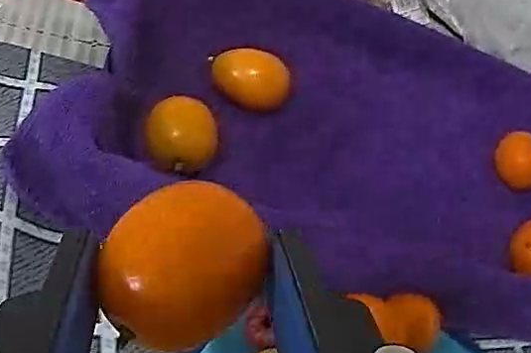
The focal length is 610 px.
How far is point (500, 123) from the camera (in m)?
0.400
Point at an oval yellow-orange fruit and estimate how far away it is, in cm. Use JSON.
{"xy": [249, 75], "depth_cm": 31.3}
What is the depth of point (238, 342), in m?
0.224
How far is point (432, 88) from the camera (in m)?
0.403
